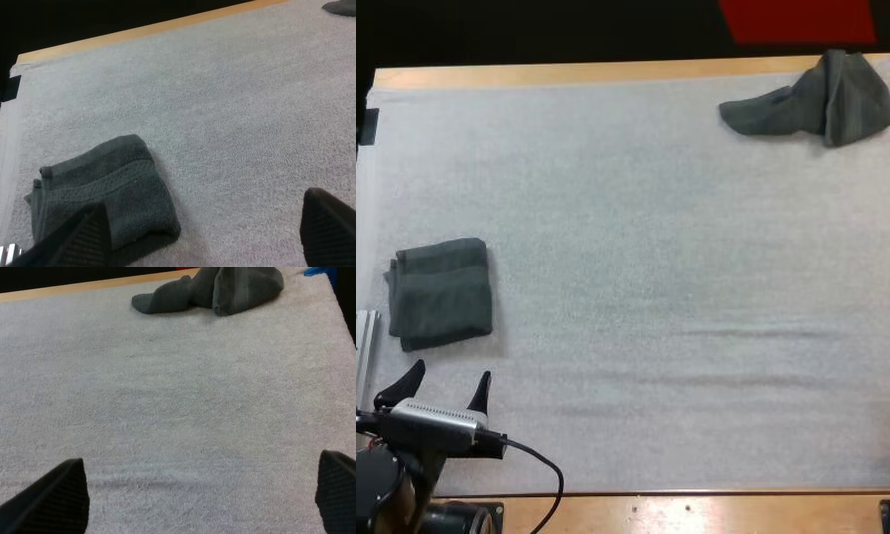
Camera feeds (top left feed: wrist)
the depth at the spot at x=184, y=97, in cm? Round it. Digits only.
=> 49
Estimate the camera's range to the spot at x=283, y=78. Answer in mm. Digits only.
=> 491
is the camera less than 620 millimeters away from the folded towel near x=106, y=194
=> Yes.
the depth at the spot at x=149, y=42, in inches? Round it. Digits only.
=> 25
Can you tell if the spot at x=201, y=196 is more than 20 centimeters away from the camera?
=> Yes.
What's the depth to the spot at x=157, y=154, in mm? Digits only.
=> 419
